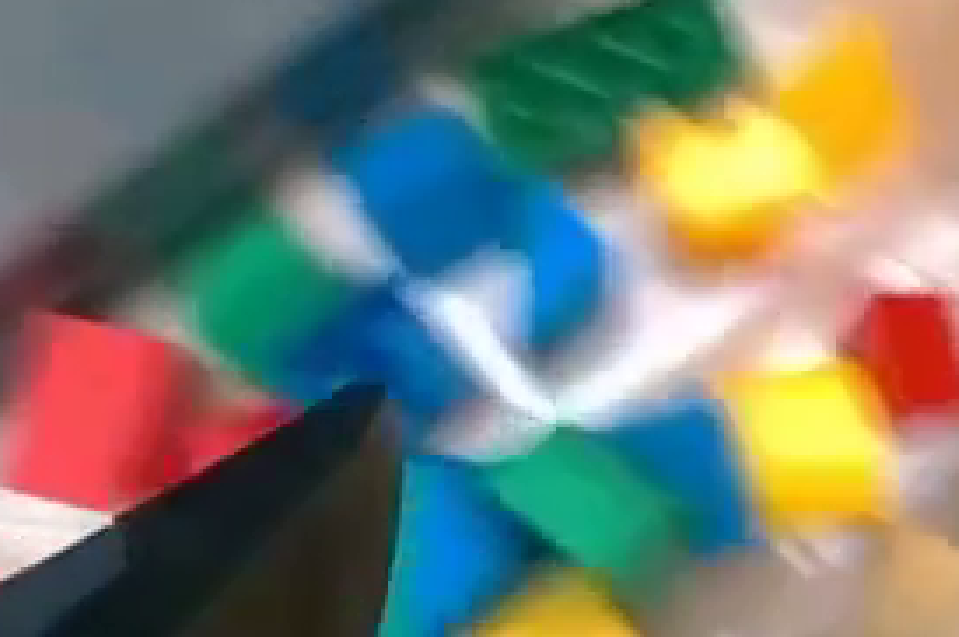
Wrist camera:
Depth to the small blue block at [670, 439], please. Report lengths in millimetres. Its depth is about 224 millimetres.
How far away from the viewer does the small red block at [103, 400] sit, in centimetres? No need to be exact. I'd say 23 centimetres.
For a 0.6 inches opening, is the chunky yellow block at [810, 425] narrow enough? nope
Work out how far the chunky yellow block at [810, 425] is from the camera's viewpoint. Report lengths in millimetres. I'd estimate 229 millimetres.
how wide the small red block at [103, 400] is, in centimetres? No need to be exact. It measures about 3 centimetres.
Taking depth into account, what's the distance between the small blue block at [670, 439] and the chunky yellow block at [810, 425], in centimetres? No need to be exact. Straight line: 3 centimetres.
